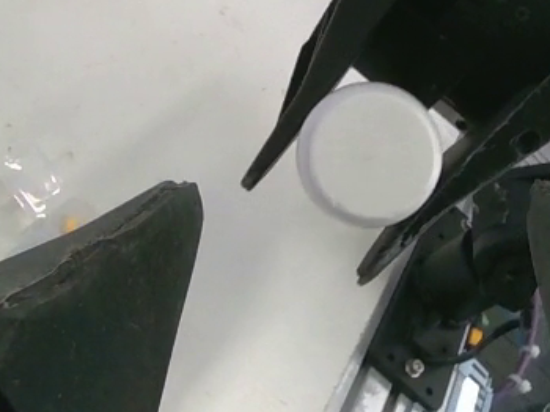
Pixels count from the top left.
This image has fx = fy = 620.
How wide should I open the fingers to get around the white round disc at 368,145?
approx. 1.8 inches
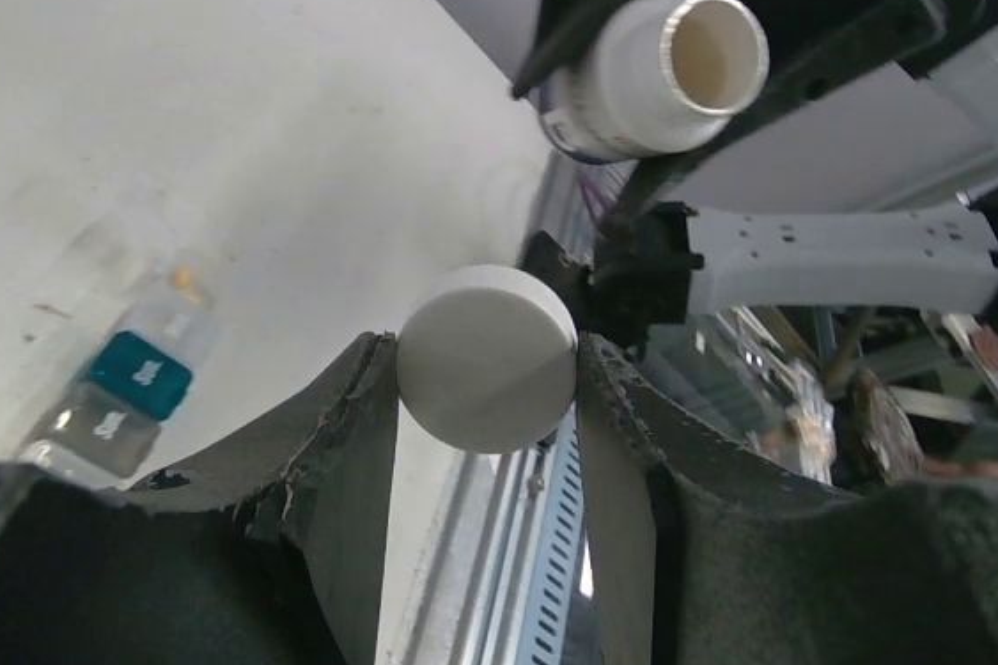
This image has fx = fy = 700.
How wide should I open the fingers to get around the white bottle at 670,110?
approx. 1.8 inches
